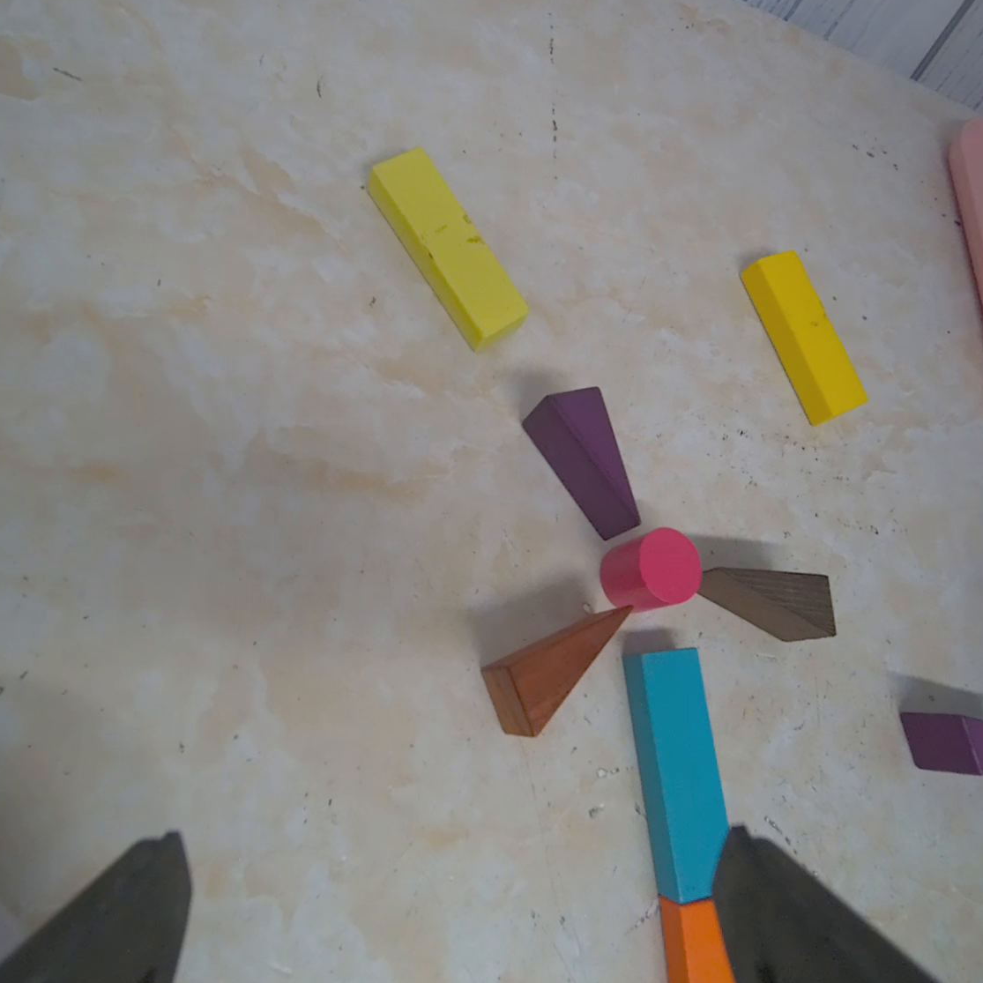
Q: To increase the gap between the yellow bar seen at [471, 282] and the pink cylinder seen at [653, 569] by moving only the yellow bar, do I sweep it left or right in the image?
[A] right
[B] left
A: B
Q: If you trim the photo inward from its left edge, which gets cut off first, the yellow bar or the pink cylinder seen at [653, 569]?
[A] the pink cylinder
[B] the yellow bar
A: B
